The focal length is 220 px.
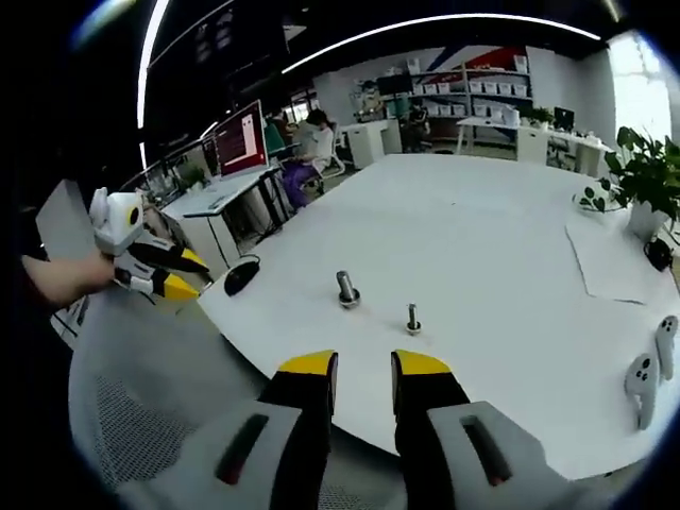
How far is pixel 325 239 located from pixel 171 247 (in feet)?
1.263

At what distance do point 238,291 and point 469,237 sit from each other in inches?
21.59

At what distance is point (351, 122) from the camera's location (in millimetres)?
4776

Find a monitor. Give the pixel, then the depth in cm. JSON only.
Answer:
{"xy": [242, 137], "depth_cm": 66.7}

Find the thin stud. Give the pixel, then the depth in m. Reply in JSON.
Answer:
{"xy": [412, 319], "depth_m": 0.290}

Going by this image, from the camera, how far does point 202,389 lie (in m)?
0.286

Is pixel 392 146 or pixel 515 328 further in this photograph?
pixel 392 146

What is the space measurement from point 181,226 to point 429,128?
5.018 metres

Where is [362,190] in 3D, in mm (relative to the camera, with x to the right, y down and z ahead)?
(28, -235, 808)

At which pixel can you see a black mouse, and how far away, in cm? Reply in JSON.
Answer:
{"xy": [242, 276], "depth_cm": 50.3}

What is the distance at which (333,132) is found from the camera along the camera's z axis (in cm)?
219.6

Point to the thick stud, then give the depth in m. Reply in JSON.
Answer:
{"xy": [346, 289], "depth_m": 0.359}

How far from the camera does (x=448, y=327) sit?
0.300 metres

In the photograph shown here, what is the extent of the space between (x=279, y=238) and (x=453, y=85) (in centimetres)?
537.5

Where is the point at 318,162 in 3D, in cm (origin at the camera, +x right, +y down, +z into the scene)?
(-41.4, -102.9, 233.6)

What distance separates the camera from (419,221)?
1.810 feet

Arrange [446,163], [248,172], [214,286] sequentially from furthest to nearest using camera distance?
1. [446,163]
2. [248,172]
3. [214,286]

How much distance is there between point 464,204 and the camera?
575 mm

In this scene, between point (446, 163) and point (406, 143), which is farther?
point (406, 143)

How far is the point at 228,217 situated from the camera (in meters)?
2.396

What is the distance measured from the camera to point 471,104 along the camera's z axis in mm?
3693
